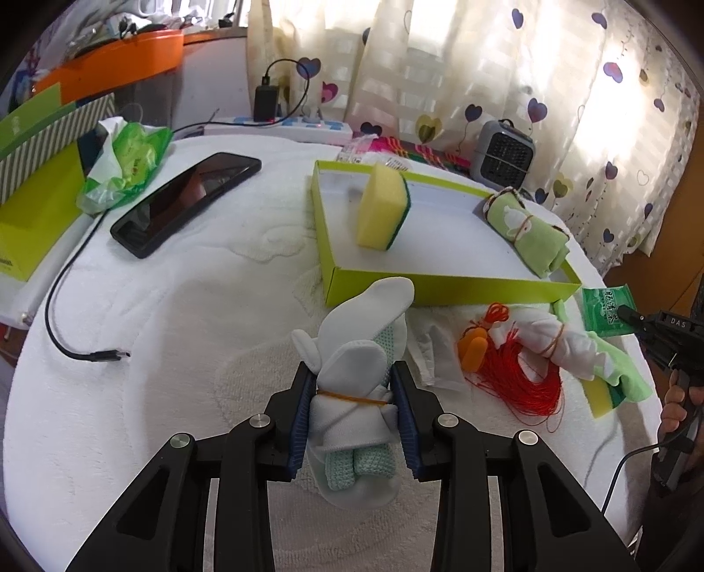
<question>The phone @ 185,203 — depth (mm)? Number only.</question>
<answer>196</answer>
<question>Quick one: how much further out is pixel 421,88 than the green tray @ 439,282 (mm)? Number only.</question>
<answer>238</answer>
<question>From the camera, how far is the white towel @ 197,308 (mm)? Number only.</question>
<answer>152</answer>
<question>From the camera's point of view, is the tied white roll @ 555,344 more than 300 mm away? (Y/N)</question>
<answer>N</answer>
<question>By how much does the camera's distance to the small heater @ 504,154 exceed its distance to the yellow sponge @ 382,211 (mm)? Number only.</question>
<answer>204</answer>
